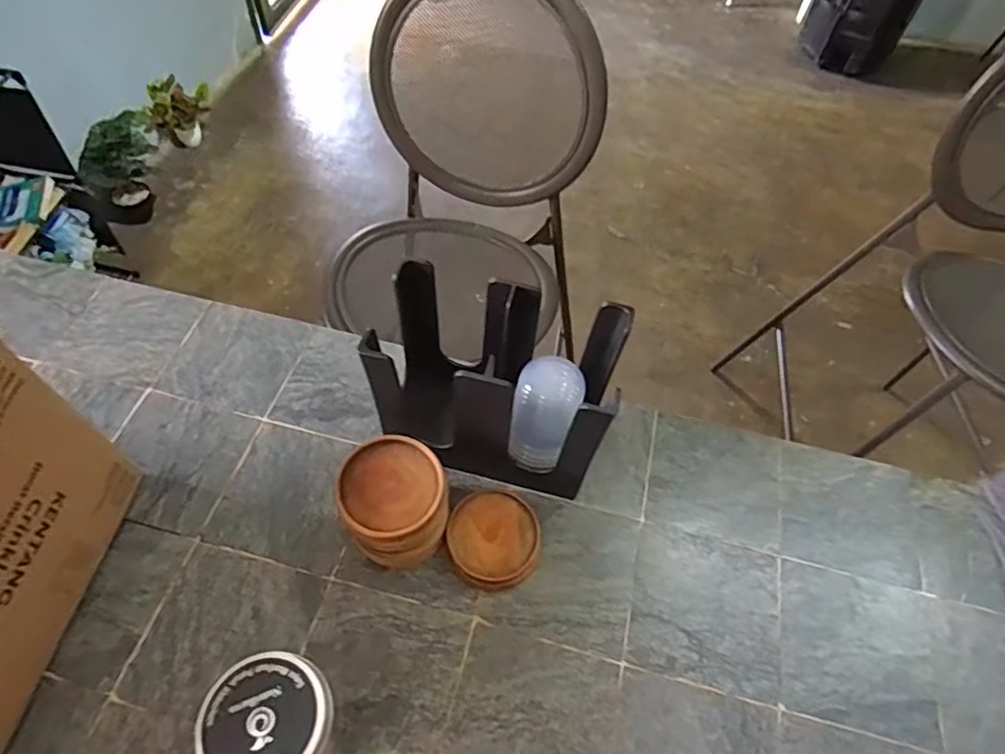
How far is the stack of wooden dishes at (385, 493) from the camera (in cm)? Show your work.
Opposite edges: (391, 435), (391, 568)
Real size: about 13.2 cm
Size in pixels = 568 - 435 = 133 px
Focal length: about 600 px
Distance from the camera = focal length * real size / size in pixels = 600 * 13.2 / 133 = 59.5 cm
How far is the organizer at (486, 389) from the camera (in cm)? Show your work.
Opposite edges: (357, 347), (619, 403)
Real size: about 27.9 cm
Size in pixels = sqrt((619 - 357)^2 + (403 - 347)^2) = 268 px
Distance from the camera = focal length * real size / size in pixels = 600 * 27.9 / 268 = 62.5 cm
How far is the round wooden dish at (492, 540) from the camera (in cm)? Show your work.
Opposite edges: (492, 490), (492, 589)
Real size: about 10.2 cm
Size in pixels = 589 - 490 = 99 px
Distance from the camera = focal length * real size / size in pixels = 600 * 10.2 / 99 = 61.8 cm
